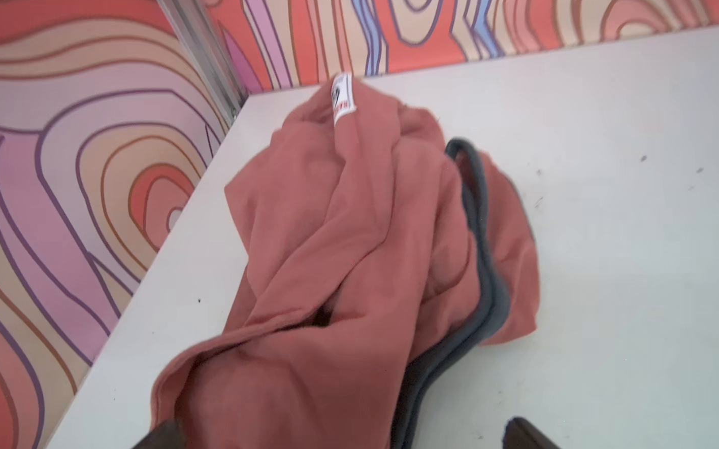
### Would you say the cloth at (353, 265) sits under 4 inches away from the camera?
No

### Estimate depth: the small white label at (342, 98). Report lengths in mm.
Close to 232 millimeters.

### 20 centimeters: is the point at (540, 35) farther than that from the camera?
Yes

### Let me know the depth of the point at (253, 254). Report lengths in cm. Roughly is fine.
I'd say 22 centimeters.

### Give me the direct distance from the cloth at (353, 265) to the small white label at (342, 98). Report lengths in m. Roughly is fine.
Best guess: 0.11 meters.

